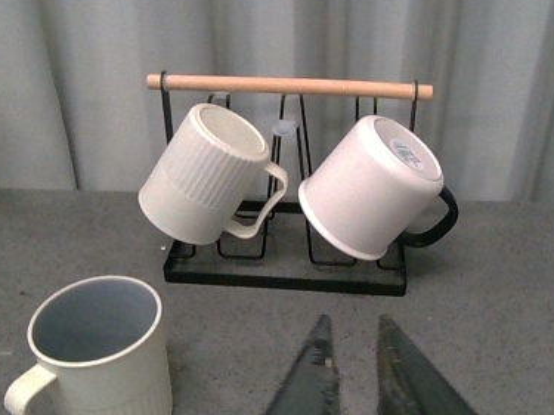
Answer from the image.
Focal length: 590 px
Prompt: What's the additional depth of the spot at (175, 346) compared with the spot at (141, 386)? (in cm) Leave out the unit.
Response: 12

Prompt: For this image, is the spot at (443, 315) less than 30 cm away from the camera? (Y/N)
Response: N.

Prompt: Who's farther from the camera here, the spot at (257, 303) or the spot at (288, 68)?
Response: spot at (288, 68)

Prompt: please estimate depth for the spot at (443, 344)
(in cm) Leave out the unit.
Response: 49

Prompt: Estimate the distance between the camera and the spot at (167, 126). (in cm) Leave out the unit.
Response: 54

